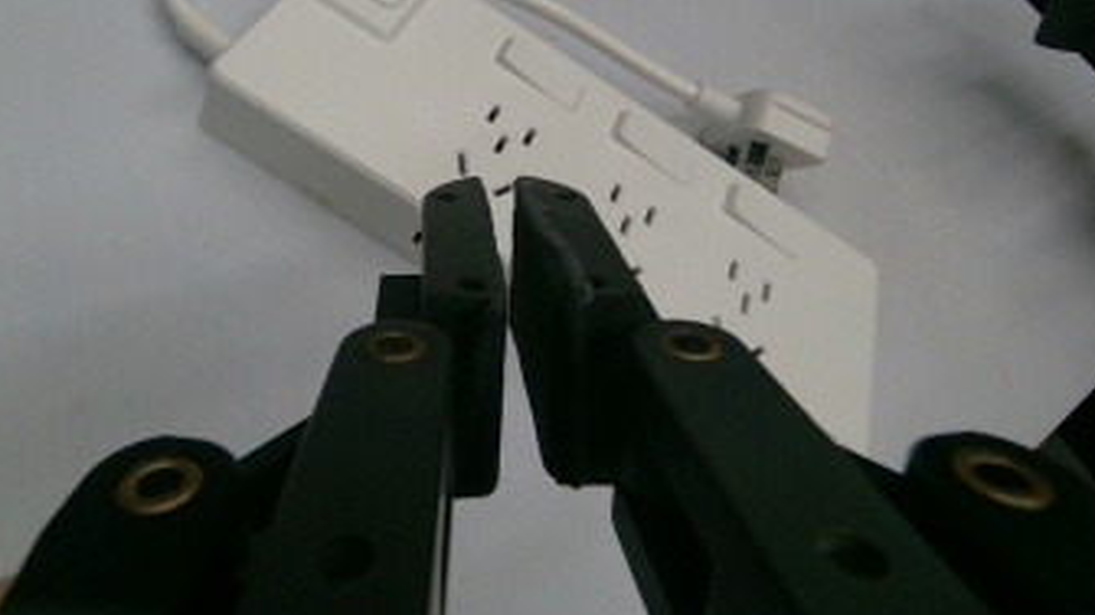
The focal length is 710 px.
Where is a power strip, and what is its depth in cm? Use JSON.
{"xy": [390, 93], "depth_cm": 20.2}
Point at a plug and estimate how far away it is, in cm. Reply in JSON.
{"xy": [776, 139], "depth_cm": 25.3}
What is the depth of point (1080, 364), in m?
0.312
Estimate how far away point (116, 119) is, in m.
0.194
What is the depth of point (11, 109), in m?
0.184
